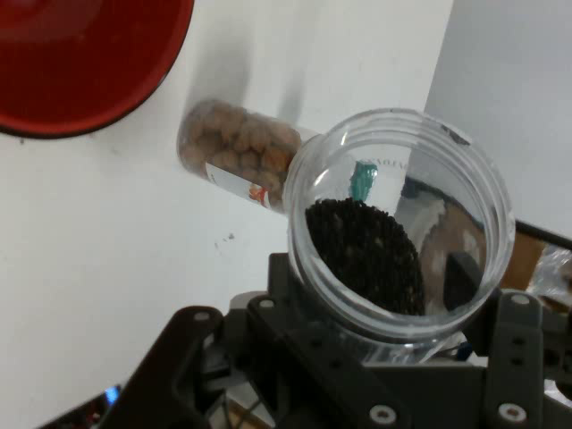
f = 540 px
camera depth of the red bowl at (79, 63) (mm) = 292
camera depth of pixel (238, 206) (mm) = 502
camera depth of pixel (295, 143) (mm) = 367
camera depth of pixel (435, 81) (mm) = 950
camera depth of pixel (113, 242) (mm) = 395
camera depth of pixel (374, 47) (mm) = 601
